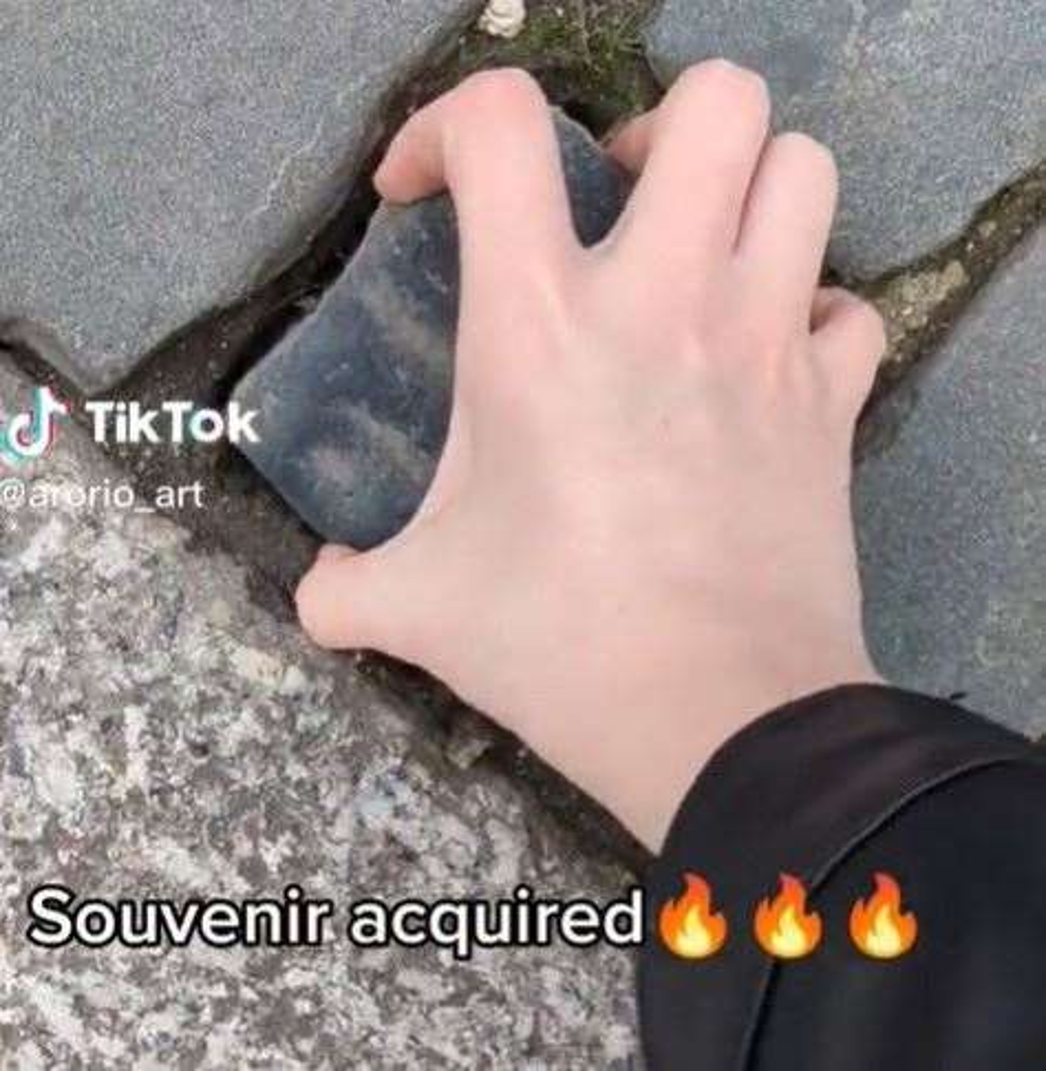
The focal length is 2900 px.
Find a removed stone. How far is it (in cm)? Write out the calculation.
Pixel: (385, 363)
Endpoints: (287, 500), (566, 120)
Size in the image = sqrt((566 - 287)^2 + (500 - 120)^2) = 471 px
Actual size ≈ 9.5 cm
Distance = focal length * actual size / size in the image = 2900 * 9.5 / 471 = 58.5 cm
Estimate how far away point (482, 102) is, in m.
0.551
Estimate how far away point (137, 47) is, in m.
0.593
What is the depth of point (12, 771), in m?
0.591
